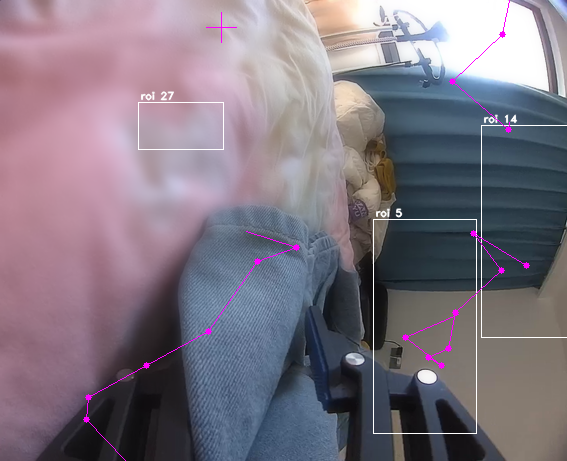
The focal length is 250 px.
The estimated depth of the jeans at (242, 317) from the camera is 83 millimeters.
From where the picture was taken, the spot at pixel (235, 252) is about 100 millimeters away.
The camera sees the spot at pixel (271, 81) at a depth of 186 millimeters.
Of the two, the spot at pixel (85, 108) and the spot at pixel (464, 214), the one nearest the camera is the spot at pixel (85, 108).
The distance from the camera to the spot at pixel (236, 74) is 146 millimeters.
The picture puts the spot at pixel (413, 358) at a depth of 1422 millimeters.
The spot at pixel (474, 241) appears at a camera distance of 1405 millimeters.
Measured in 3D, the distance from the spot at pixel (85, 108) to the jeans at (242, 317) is 103 millimeters.
